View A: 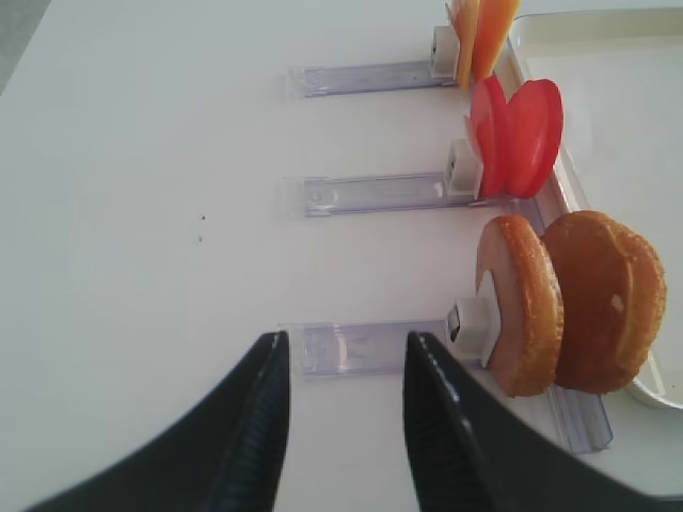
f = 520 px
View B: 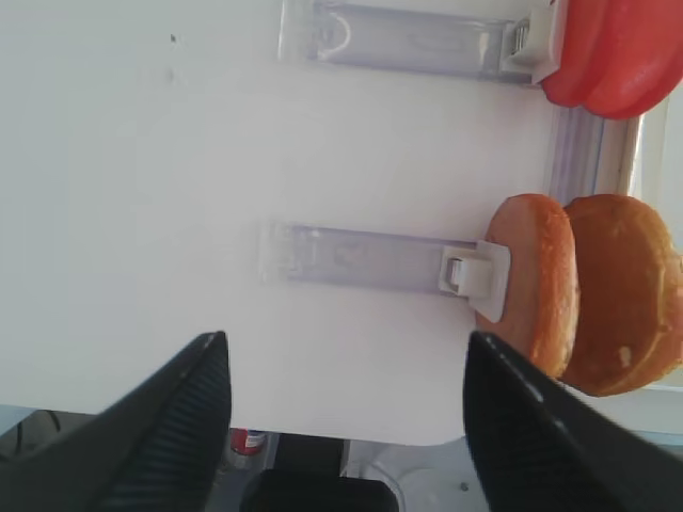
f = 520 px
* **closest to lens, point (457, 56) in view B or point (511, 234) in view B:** point (511, 234) in view B
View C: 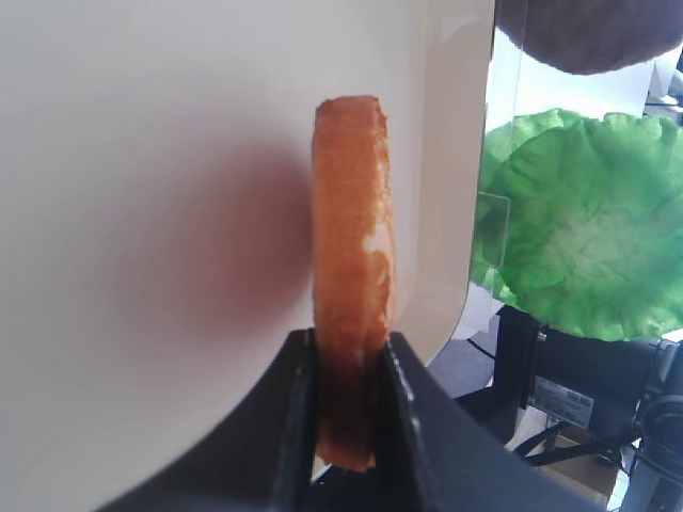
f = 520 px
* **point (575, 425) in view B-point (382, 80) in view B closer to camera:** point (575, 425) in view B
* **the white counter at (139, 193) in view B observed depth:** 30.6 cm
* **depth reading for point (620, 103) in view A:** 44.5 cm
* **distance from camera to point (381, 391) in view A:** 31.4 cm
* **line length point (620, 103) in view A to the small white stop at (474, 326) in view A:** 27.6 cm
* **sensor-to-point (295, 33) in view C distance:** 15.7 cm
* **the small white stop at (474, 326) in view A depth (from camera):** 29.0 cm
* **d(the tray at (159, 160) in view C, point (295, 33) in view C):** 5.7 cm
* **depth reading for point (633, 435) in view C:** 43.9 cm
